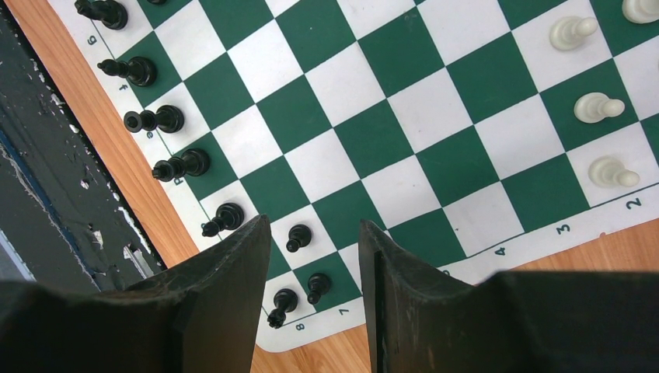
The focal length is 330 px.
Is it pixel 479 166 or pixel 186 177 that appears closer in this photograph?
pixel 479 166

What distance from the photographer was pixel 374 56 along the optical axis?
194 millimetres

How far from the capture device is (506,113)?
187 millimetres

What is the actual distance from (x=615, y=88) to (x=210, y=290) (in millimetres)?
218

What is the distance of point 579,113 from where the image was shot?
0.18 m

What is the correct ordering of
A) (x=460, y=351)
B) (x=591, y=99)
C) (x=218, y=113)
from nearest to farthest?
(x=460, y=351) < (x=591, y=99) < (x=218, y=113)

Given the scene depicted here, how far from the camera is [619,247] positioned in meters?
0.19

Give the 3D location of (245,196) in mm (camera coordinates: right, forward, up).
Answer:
(-55, 230, -8)

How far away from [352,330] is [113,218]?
0.667 ft

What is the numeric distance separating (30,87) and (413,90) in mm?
276

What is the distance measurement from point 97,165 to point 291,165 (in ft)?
0.51

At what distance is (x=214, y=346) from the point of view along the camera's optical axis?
7.5cm

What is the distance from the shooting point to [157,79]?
22.3cm

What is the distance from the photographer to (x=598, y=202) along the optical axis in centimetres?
18.9

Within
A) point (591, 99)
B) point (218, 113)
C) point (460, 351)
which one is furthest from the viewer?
point (218, 113)

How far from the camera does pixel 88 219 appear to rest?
0.26 metres

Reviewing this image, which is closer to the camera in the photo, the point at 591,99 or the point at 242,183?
the point at 591,99

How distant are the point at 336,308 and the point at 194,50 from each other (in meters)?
0.20

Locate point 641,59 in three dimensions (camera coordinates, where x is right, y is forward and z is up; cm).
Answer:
(16.2, 17.0, 6.4)

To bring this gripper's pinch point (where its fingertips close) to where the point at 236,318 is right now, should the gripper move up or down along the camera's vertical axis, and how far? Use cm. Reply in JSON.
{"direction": "down", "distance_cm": 2.0}

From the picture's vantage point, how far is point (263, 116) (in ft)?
0.70

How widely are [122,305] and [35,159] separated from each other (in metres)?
0.30

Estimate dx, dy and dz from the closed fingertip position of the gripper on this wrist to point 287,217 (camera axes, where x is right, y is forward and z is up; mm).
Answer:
(-21, 79, -4)

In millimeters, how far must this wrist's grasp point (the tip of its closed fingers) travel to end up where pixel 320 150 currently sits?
75

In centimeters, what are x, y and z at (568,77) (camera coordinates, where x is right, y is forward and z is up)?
(13.0, 17.8, 5.8)

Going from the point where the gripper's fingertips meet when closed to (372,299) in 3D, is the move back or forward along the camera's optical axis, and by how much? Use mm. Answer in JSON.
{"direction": "back", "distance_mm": 53}

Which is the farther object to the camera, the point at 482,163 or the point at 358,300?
the point at 358,300
